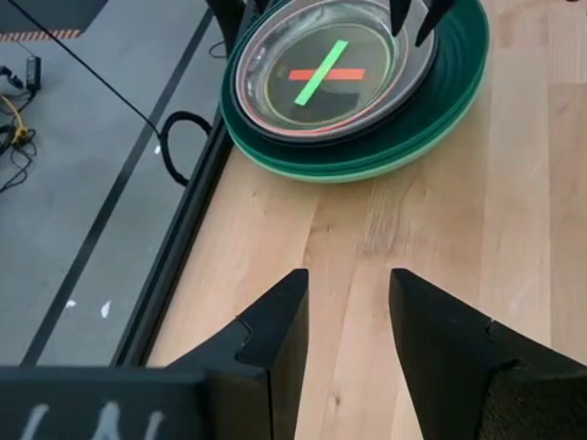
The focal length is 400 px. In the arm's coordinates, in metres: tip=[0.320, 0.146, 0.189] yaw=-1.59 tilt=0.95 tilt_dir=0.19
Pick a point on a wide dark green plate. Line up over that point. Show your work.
Wide dark green plate: at (457, 104)
Where the gripper would land: (410, 403)
Offset right in the picture ≈ 0.070 m
Offset up in the picture ≈ 0.209 m
Picture right, in the arm's axes = (cos(yaw), sin(yaw)) = (cos(-1.59), sin(-1.59)) = (-0.019, -1.000)
Picture up, in the arm's axes = (-sin(yaw), cos(yaw)) = (1.000, -0.019)
Move = offset right × picture right + offset up × picture up = 0.070 × (-0.019, -1.000) + 0.209 × (1.000, -0.019) = (0.208, -0.074) m
New position = tip + move = (0.320, 0.146) + (0.208, -0.074) = (0.528, 0.072) m
Distance to move = √(0.208² + (-0.074)²) = 0.221 m
Lined up before moving (within 0.02 m)? 0.221 ≥ 0.02, so no
